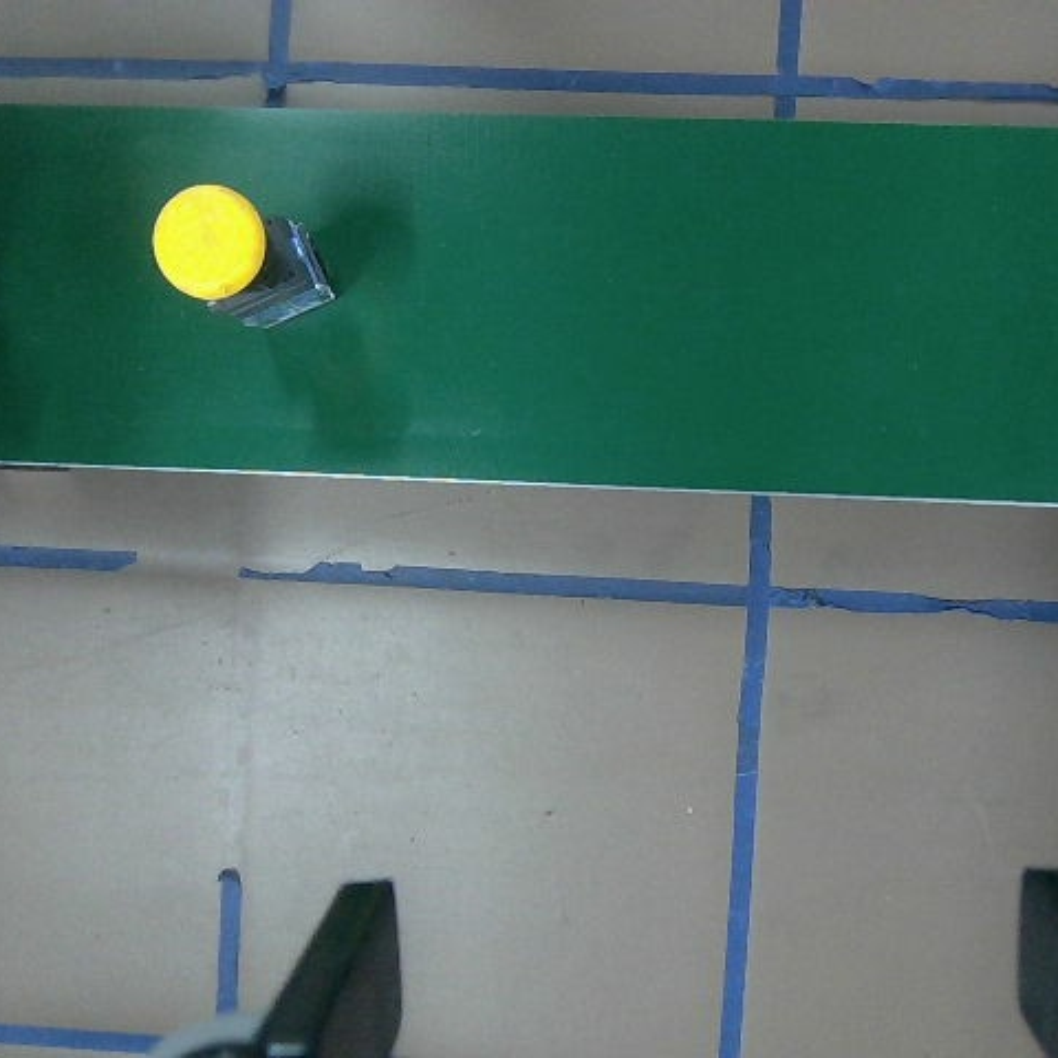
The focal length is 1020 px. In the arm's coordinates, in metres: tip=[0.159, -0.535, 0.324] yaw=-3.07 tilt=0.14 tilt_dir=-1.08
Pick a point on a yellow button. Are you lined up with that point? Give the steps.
Yellow button: pixel (208, 236)
Spot straight below the gripper: (695, 679)
Gap right in the image ≈ -0.166 m
Gap up in the image ≈ 0.170 m
Image right, in the arm's axes = (cos(yaw), sin(yaw)) = (cos(-3.07), sin(-3.07)) = (-0.997, -0.072)
Image up, in the arm's axes = (-sin(yaw), cos(yaw)) = (0.072, -0.997)
Move = gap right * image right + gap up * image up = -0.166 * (-0.997, -0.072) + 0.170 * (0.072, -0.997) = (0.178, -0.158) m
New position = tip + move = (0.159, -0.535) + (0.178, -0.158) = (0.337, -0.693) m
Length of the move = sqrt(0.178^2 + (-0.158)^2) = 0.238 m
Lined up (within 0.02 m)? 0.238 >= 0.02, so no
